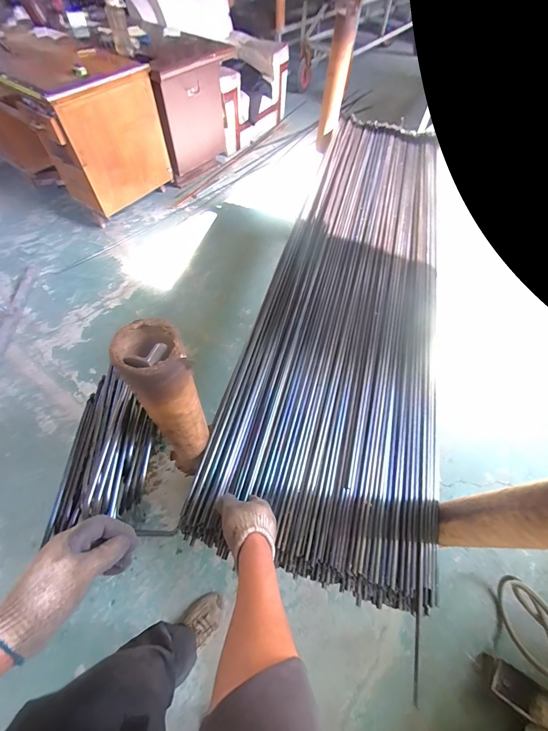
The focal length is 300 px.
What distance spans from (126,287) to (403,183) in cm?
157.0

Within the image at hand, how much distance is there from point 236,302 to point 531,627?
1.866m

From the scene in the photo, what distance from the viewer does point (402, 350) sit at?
836 millimetres

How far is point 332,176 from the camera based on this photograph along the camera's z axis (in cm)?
125.4

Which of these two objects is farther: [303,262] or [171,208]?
[171,208]

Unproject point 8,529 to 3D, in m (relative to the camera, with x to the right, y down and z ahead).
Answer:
(-1.064, 0.658, 1.189)

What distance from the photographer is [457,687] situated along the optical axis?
100.8 cm

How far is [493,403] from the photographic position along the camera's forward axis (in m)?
1.433

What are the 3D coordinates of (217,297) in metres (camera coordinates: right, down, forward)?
(-0.335, -0.406, 1.767)

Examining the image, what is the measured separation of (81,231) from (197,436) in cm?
221.3

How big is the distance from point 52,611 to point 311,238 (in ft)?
3.534

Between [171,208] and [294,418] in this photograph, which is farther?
[171,208]

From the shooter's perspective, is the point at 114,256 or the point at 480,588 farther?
the point at 114,256

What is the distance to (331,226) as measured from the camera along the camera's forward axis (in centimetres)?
109.1

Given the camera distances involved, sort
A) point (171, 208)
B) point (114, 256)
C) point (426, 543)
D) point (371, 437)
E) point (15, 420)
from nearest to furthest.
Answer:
point (426, 543)
point (371, 437)
point (15, 420)
point (114, 256)
point (171, 208)

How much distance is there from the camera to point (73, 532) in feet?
1.234

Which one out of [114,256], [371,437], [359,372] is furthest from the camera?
[114,256]

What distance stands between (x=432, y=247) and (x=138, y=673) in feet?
4.679

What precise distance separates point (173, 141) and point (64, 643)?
2.594 metres

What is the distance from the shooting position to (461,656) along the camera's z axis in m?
1.046

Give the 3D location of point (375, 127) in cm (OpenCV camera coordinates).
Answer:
(54.6, -128.1, 159.6)

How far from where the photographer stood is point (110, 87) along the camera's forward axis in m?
1.580

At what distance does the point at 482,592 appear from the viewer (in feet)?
3.756
